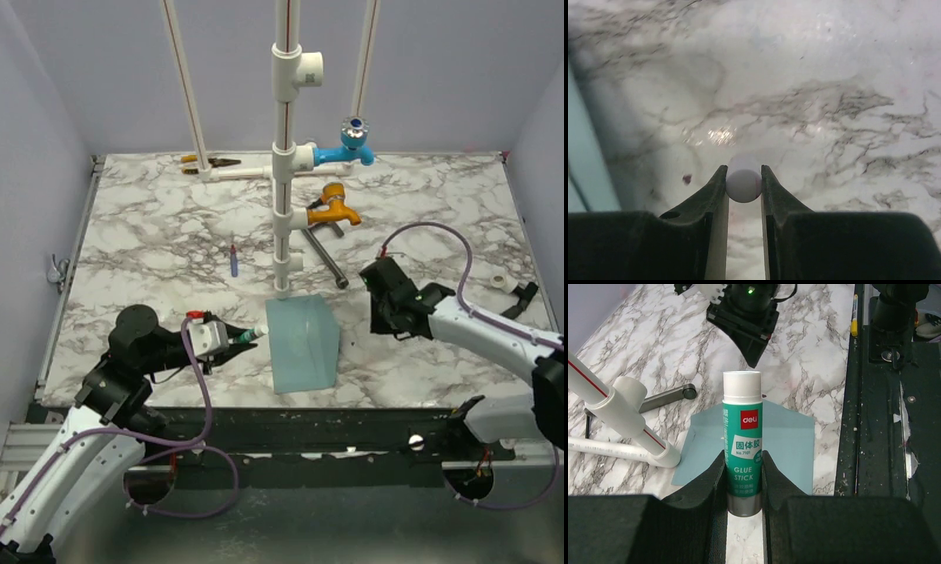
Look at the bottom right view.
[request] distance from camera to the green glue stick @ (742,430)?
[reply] 105mm
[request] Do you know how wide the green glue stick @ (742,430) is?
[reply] 18mm
